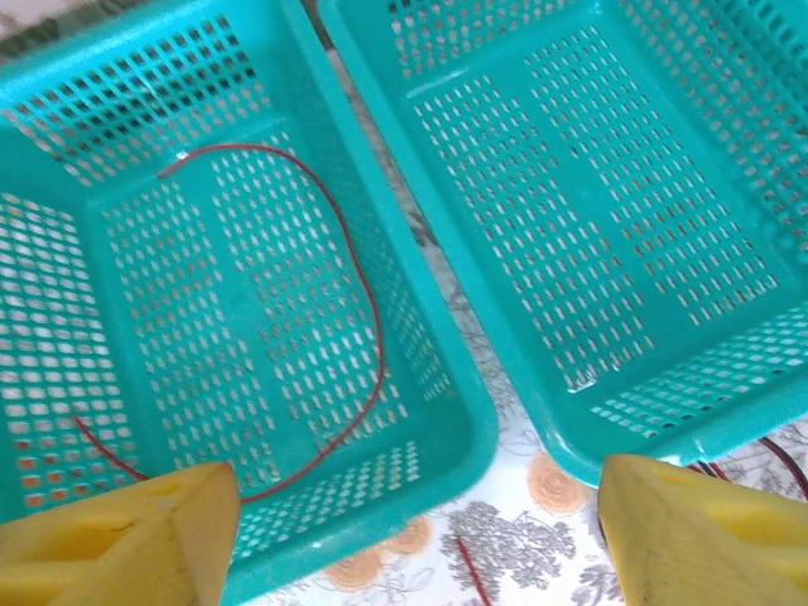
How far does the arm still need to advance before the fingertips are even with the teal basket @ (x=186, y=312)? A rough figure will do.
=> Looks like 27 cm.
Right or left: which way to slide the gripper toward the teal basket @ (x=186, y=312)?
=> Left, no doubt.
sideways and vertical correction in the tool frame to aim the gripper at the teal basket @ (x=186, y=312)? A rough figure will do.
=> Go 17 cm left and 10 cm down.
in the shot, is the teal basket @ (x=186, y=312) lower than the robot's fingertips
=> No.
